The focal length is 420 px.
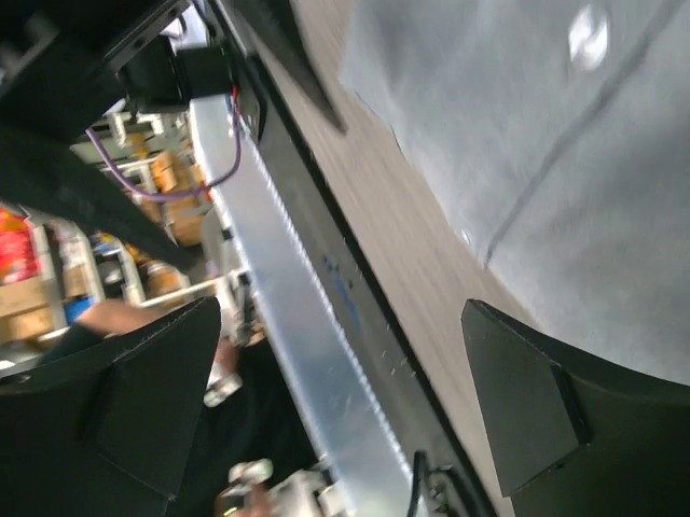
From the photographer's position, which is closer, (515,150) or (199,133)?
(515,150)

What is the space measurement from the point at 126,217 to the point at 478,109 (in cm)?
16.6

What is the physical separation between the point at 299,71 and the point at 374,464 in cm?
49.5

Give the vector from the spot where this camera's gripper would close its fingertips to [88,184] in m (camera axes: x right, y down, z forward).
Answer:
(-0.098, -0.047, 0.015)

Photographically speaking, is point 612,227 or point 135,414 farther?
point 612,227

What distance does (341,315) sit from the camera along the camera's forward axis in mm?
465

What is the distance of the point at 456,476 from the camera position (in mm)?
335

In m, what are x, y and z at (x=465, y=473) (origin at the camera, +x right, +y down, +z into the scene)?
(0.093, 0.169, 0.328)

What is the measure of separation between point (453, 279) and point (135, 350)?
20.6 centimetres

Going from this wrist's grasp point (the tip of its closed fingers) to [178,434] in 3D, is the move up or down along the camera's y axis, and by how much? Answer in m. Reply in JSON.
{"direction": "down", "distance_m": 0.030}

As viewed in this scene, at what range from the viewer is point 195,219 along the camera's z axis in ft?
12.17

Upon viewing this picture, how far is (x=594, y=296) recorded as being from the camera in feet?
0.58

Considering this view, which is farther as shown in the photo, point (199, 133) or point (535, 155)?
point (199, 133)

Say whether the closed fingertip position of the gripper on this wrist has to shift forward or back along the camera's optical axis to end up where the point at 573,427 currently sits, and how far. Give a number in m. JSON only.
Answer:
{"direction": "back", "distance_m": 0.072}

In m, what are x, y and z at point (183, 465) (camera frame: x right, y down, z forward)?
(-0.046, 0.059, 0.119)

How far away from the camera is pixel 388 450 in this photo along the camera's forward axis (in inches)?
18.41

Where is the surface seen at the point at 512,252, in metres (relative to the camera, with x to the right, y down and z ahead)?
(0.084, -0.003, 0.212)

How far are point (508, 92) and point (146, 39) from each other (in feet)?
0.53

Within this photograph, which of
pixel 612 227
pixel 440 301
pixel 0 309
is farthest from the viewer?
pixel 0 309

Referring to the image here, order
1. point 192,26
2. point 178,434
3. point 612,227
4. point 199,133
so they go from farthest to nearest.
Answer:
point 199,133 > point 192,26 > point 612,227 > point 178,434

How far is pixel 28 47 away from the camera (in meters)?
0.14

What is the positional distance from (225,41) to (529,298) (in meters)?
0.47

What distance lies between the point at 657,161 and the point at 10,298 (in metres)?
4.15

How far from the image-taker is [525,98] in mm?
177

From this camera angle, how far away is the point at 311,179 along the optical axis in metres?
0.43

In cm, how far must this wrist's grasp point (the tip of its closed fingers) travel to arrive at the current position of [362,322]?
27.6

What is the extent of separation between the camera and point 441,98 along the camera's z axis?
222mm
